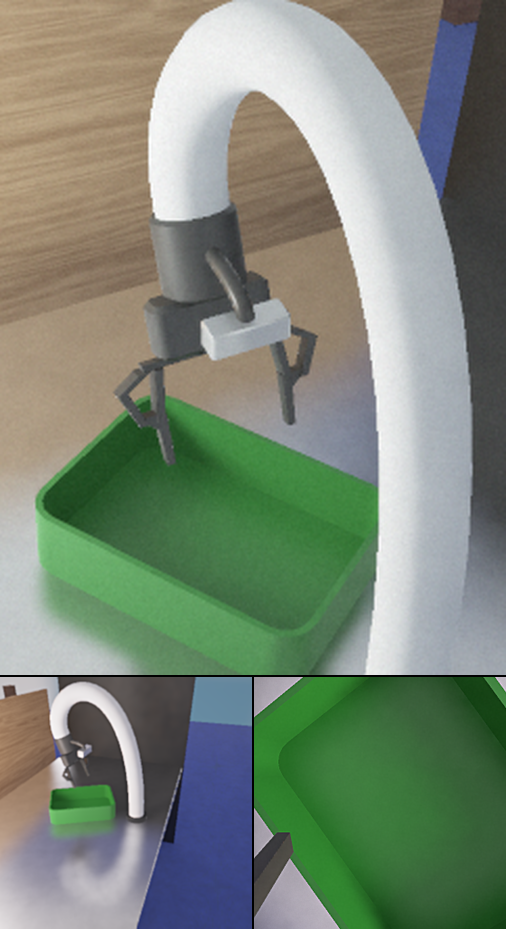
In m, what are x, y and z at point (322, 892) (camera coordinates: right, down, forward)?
(-0.044, 0.068, 0.220)

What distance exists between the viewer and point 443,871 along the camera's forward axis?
0.875 feet

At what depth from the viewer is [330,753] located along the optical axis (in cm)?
27.2

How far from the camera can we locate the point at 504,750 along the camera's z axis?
0.806 feet

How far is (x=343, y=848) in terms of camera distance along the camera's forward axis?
28.0 centimetres

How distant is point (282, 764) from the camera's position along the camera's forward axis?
281 millimetres

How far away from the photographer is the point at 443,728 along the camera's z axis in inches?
9.93

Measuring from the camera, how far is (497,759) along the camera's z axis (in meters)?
0.248

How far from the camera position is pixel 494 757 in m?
0.248

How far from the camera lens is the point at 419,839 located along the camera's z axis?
0.267 meters
